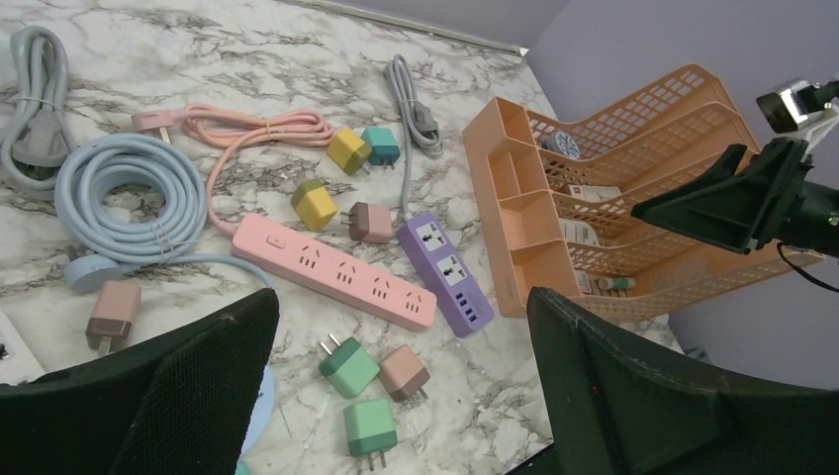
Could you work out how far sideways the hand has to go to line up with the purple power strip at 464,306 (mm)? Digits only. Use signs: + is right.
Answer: +59
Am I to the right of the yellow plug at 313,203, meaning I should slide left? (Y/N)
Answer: Y
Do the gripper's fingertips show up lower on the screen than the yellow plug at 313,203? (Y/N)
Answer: Y
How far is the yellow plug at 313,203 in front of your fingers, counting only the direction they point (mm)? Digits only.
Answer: 247
